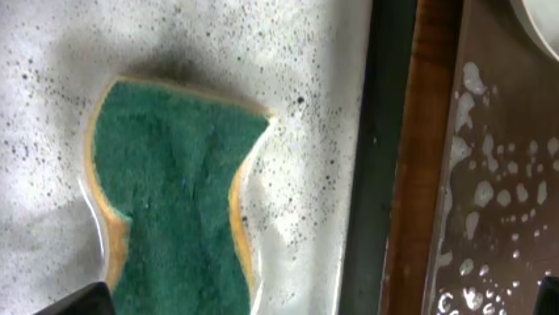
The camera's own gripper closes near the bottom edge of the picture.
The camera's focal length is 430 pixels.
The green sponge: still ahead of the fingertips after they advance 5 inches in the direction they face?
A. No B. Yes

A

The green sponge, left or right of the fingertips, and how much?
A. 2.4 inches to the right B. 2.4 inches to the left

B

